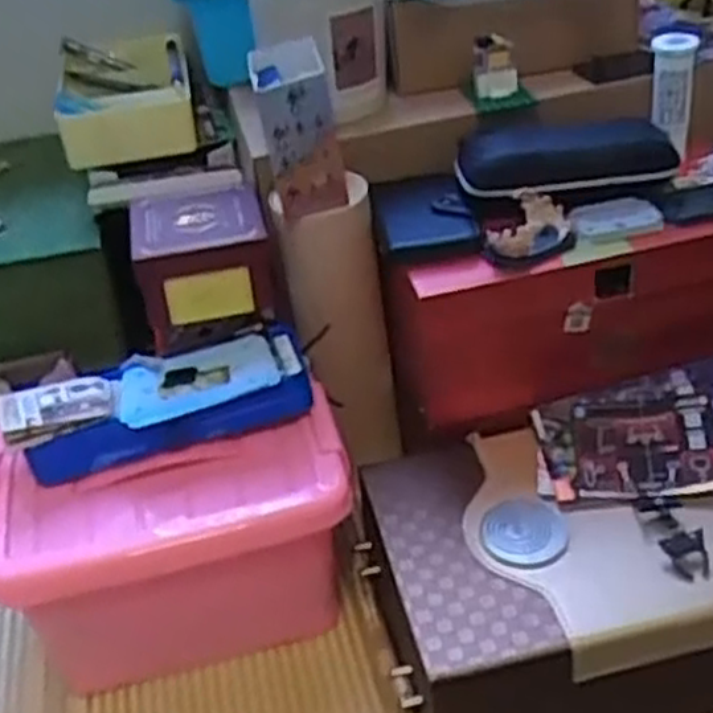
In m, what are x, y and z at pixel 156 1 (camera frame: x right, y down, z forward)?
(-0.207, -0.368, 1.005)

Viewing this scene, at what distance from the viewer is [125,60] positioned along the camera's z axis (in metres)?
1.05

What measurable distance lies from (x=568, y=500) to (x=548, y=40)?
405mm

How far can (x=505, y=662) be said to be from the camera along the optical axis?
612 millimetres

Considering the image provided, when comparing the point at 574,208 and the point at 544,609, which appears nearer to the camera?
the point at 544,609

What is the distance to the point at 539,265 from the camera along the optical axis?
0.70m

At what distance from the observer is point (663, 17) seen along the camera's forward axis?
89.7cm

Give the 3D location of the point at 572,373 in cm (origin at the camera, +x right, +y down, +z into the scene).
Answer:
(16.5, 1.3, 76.2)

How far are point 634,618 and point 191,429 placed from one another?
0.32m

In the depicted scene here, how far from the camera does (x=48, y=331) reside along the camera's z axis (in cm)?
87.6

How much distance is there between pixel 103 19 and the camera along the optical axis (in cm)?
102.9

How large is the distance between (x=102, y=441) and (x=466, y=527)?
0.26 metres

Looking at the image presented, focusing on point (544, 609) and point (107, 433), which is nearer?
point (544, 609)

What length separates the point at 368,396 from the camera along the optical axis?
0.83 metres

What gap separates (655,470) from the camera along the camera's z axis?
69.8cm

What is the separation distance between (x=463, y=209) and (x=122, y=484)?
0.33 metres

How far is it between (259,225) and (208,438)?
0.530ft

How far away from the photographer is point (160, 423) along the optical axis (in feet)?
2.31

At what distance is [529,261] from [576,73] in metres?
0.21

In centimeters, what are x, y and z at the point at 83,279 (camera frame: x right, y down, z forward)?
(-23.9, -6.7, 86.2)

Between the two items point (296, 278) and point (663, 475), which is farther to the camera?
point (296, 278)
